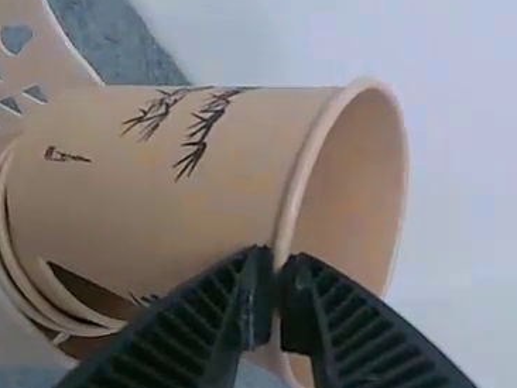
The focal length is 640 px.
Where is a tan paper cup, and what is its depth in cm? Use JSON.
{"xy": [139, 185], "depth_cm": 15.3}
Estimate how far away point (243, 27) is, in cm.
50.7
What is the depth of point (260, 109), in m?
0.150
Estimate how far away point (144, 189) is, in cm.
15.1
